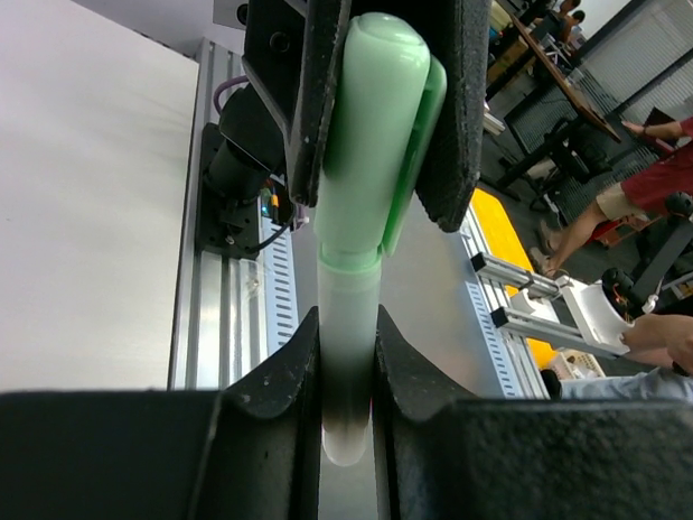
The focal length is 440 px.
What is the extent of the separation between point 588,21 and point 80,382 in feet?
16.688

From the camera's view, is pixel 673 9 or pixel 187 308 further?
pixel 673 9

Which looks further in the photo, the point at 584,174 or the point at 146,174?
the point at 584,174

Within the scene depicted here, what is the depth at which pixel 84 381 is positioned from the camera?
1.079 ft

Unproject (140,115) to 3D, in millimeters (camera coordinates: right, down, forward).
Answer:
(-241, -168, 513)

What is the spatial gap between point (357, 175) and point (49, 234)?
389mm

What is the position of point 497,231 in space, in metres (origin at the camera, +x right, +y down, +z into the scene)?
(0.656, -0.124, 1.898)

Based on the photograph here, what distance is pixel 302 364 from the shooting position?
9.4cm

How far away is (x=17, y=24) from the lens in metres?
0.480

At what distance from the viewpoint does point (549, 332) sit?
77.7 centimetres

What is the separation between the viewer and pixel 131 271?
400mm

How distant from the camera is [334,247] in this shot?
0.301 feet

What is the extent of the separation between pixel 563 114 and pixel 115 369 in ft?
14.225

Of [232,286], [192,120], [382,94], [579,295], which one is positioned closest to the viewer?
[382,94]

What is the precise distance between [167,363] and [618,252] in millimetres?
5288

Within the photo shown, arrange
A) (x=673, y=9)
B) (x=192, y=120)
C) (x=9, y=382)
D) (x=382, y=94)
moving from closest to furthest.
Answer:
(x=382, y=94), (x=9, y=382), (x=192, y=120), (x=673, y=9)

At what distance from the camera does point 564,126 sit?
3667mm

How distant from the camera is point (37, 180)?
1.290ft

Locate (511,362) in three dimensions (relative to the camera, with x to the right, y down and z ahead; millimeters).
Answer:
(261, 162, 690)

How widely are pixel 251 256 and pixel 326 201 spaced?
1.347 ft

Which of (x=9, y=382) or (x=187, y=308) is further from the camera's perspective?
(x=187, y=308)

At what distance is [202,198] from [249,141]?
0.096 m

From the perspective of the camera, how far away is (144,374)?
357mm
